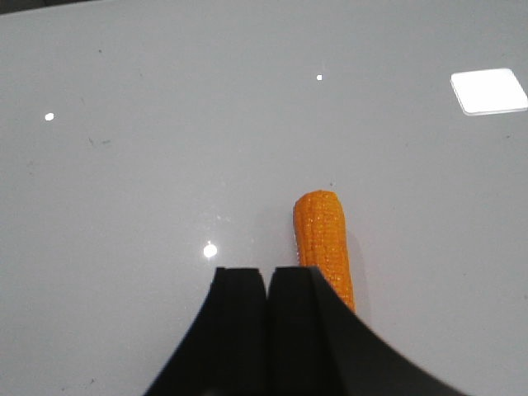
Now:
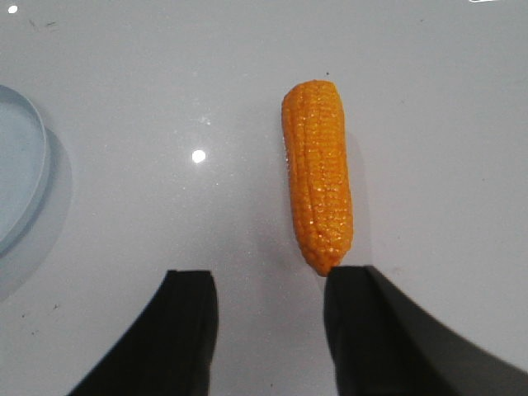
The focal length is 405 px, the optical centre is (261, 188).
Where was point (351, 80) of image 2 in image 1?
[350, 189]
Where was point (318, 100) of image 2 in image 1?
[322, 206]
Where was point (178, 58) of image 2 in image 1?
[208, 169]
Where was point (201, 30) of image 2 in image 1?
[228, 148]
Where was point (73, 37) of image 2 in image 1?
[123, 151]
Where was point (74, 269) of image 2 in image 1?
[111, 347]
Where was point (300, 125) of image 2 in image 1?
[308, 226]
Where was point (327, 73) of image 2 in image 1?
[331, 184]
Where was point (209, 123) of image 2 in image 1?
[232, 222]
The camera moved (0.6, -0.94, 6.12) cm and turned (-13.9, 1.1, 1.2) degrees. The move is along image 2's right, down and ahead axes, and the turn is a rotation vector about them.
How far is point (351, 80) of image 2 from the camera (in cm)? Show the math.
Same point in image 1: (350, 189)
Lens distortion: small
Without the rotation = (350, 189) rotated by (13.9, -1.1, -1.2) degrees = (343, 87)
Shift in x = 343 - 351 = -8 px, too small to triangulate
Estimated depth ≈ 33.1 cm
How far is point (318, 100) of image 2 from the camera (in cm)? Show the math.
Same point in image 1: (322, 206)
Lens distortion: small
Without the rotation = (322, 206) rotated by (13.9, -1.1, -1.2) degrees = (314, 106)
Shift in y = 106 - 100 = 6 px, too small to triangulate
Estimated depth ≈ 27.4 cm
